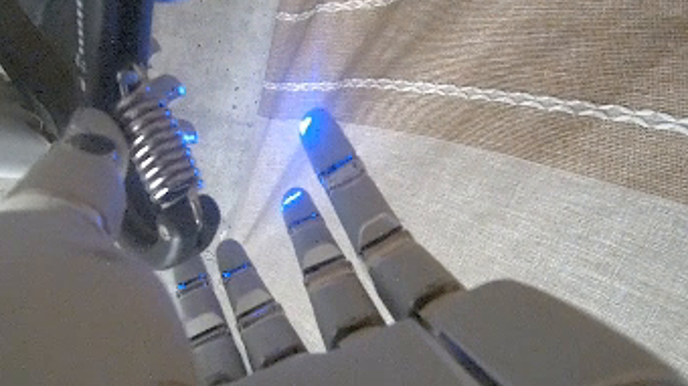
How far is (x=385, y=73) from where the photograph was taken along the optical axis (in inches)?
24.30

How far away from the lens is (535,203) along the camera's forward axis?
0.475 m

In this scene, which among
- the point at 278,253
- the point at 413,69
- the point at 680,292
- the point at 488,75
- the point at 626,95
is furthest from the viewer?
the point at 278,253

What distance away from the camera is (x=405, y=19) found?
1.985ft

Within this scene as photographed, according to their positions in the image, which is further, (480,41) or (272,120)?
(272,120)

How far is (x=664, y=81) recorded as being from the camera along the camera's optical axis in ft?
1.353

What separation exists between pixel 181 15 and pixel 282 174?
0.975 ft

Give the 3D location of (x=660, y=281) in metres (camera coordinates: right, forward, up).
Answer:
(0.248, 0.399, -0.068)

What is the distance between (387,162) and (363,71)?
0.125 metres

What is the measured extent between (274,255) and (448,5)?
0.445 m

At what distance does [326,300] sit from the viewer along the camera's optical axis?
11.5 centimetres

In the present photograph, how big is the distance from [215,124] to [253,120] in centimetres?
8.6

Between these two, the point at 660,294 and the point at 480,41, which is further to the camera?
the point at 480,41

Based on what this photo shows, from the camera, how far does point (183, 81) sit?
2.634 feet

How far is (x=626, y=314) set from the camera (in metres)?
0.412

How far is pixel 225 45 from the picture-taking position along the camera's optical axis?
0.830 m

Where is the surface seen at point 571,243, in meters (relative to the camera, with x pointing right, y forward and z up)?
(0.203, 0.448, -0.045)

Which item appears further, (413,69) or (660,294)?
(413,69)

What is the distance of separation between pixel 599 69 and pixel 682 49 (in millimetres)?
56

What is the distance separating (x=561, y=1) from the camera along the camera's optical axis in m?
0.478

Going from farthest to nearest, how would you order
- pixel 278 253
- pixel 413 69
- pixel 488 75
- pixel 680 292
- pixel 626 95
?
pixel 278 253 > pixel 413 69 > pixel 488 75 > pixel 626 95 > pixel 680 292

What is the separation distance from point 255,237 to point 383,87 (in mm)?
372

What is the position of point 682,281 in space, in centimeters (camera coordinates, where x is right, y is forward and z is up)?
(25.7, 38.8, -6.6)
